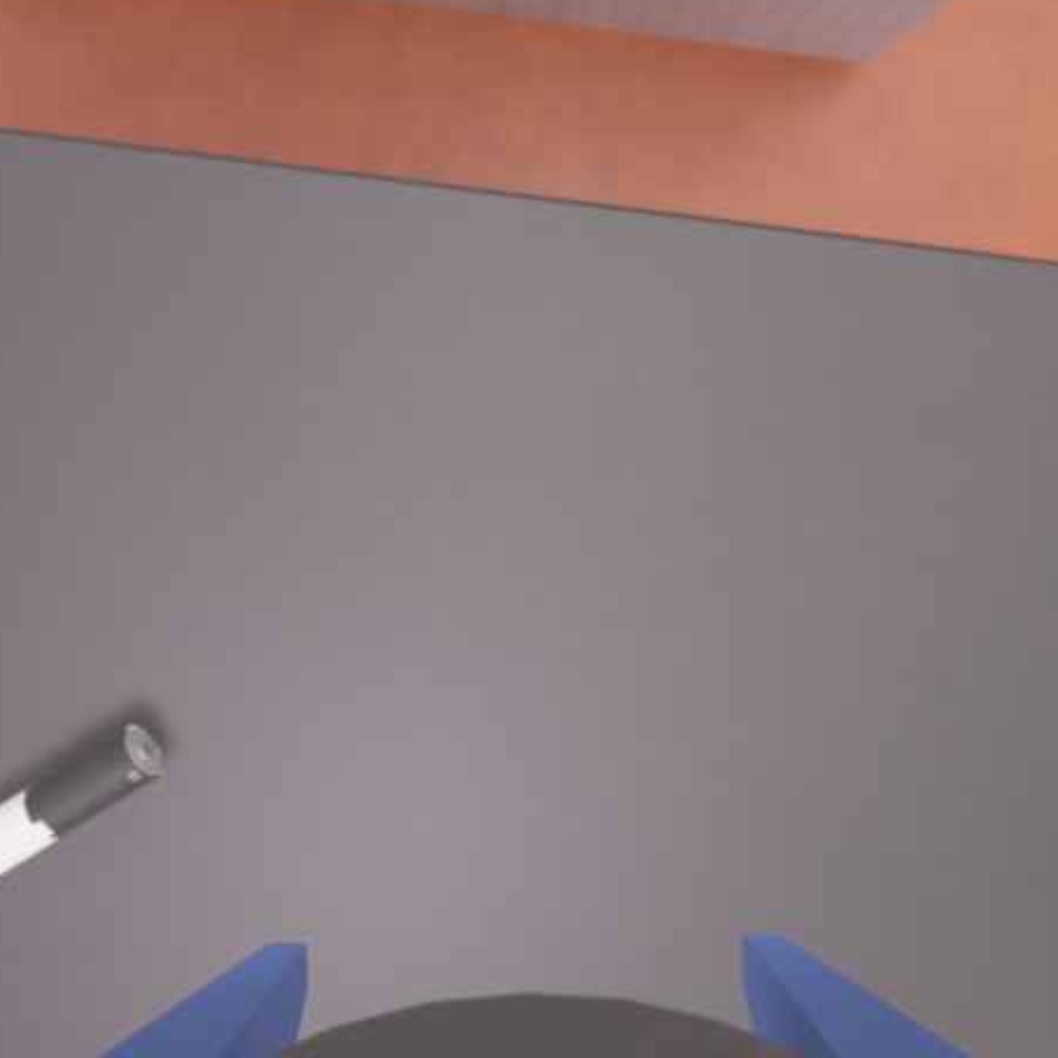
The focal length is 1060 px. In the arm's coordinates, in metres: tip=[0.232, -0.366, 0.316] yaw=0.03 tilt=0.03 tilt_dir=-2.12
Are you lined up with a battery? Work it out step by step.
Battery: at (64, 800)
Going straight down, the gripper lands at: (535, 539)
Gap right in the picture ≈ -0.164 m
Gap up in the picture ≈ -0.088 m
Picture right, in the arm's axes = (cos(yaw), sin(yaw)) = (cos(0.03), sin(0.03)) = (1.000, 0.030)
Picture up, in the arm's axes = (-sin(yaw), cos(yaw)) = (-0.030, 1.000)
Move = gap right * picture right + gap up * picture up = -0.164 * (1.000, 0.030) + (-0.088) * (-0.030, 1.000) = (-0.161, -0.093) m
New position = tip + move = (0.232, -0.366) + (-0.161, -0.093) = (0.071, -0.459) m
Distance to move = sqrt((-0.161)^2 + (-0.093)^2) = 0.186 m
Lined up (within 0.02 m)? 0.186 >= 0.02, so no
